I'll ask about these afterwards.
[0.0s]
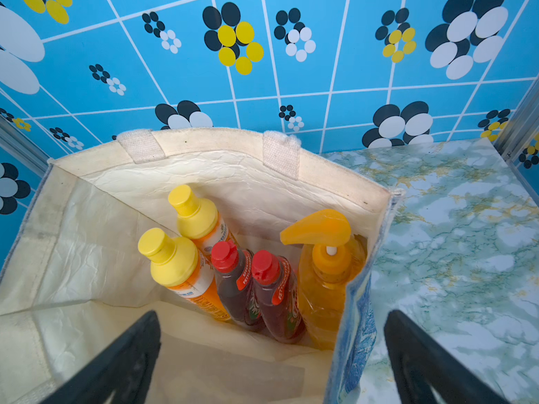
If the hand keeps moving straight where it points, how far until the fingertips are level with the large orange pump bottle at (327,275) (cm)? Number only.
10
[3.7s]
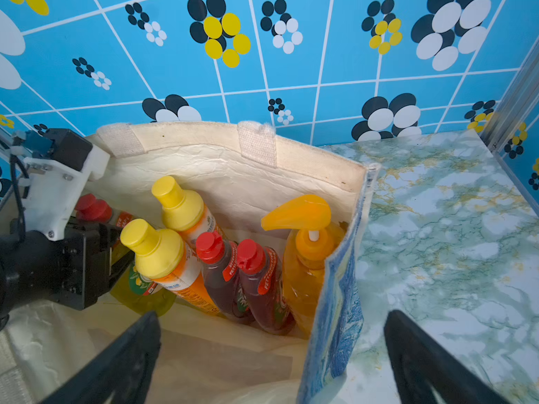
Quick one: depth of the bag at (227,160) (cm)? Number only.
25
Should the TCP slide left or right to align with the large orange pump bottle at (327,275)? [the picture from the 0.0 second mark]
right
